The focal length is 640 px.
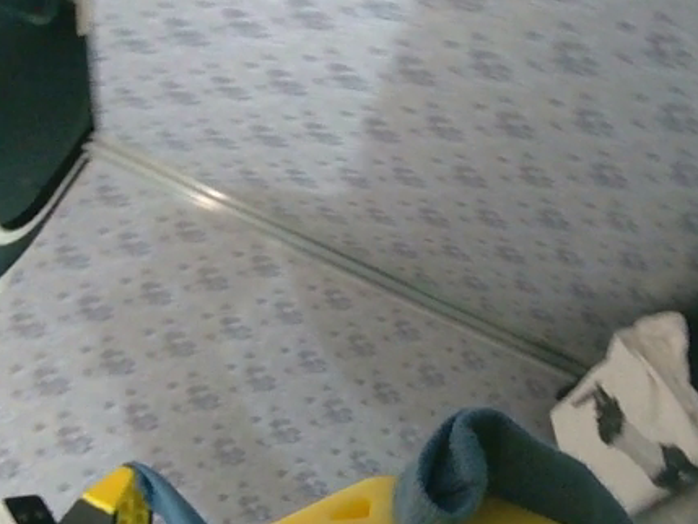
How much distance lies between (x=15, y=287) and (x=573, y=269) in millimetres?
794

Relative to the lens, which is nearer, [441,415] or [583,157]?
[583,157]

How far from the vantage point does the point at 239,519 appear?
0.881 metres

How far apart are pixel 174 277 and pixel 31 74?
9.675 feet

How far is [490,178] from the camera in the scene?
0.803m

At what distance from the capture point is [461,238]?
0.937 meters

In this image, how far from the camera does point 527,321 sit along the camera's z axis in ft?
3.534

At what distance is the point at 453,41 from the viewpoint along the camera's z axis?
64.8 cm

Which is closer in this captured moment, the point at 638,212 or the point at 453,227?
the point at 638,212

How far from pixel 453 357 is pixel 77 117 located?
342.5cm

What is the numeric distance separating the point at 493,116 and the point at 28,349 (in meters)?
0.688

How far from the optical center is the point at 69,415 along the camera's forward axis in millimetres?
874

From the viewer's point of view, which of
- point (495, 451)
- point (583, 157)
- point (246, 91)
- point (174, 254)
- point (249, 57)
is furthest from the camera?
point (174, 254)

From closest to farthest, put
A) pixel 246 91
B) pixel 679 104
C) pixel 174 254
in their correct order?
pixel 679 104, pixel 246 91, pixel 174 254

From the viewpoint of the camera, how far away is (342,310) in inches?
41.45

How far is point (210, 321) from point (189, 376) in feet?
0.296

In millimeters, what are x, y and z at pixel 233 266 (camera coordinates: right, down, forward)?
(-182, 7, 1028)

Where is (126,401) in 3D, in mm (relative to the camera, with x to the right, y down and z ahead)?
(-307, 193, 902)

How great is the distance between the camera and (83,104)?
3842mm

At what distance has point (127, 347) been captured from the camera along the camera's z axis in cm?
93.3

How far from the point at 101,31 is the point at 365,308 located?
0.555 m

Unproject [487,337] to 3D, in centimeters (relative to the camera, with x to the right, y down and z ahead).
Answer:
(24.5, 13.4, 110.9)
